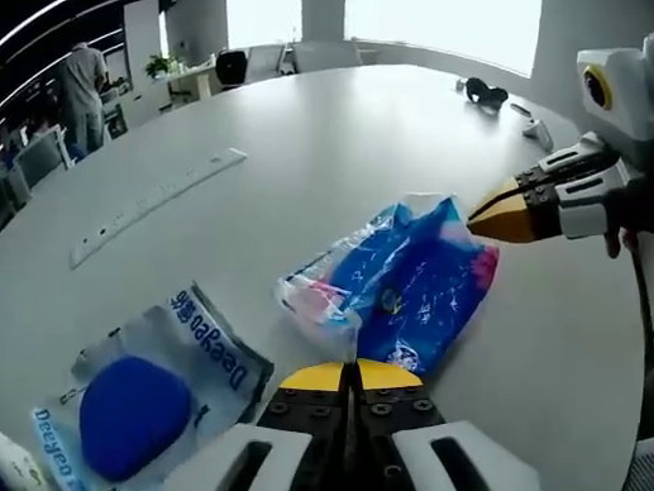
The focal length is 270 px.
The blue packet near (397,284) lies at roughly 6.1 in from the camera.
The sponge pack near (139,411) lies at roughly 4.5 in from the camera.
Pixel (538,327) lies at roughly 6.3 in from the camera.
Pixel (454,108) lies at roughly 23.5 in from the camera.
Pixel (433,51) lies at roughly 62.3 in from the camera.
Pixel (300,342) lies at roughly 6.6 in from the camera.
